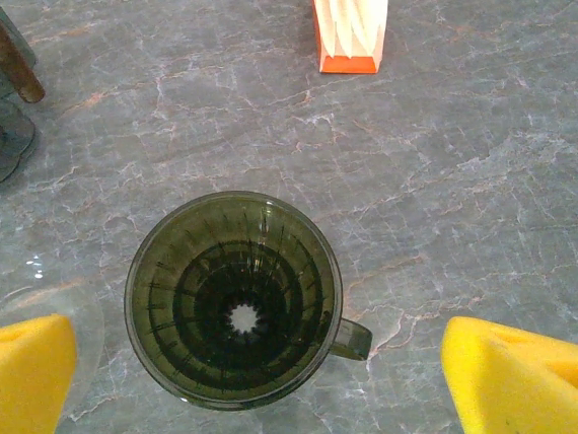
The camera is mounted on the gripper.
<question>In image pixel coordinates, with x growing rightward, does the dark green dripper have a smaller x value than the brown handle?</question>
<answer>no</answer>
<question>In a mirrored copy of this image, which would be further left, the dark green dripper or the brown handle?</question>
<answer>the dark green dripper</answer>
